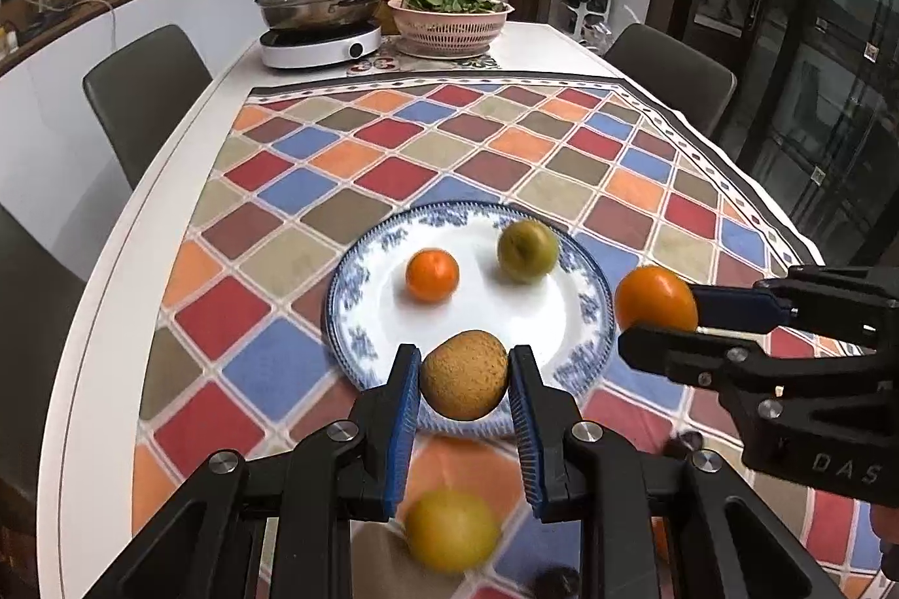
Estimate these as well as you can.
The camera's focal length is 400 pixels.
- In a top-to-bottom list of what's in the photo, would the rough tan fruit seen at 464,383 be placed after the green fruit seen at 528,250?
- Yes
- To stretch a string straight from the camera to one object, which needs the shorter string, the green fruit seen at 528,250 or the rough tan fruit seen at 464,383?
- The rough tan fruit
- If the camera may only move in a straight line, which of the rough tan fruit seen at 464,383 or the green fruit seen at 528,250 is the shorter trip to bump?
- The rough tan fruit
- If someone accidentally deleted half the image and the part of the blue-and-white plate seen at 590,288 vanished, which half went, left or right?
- Right
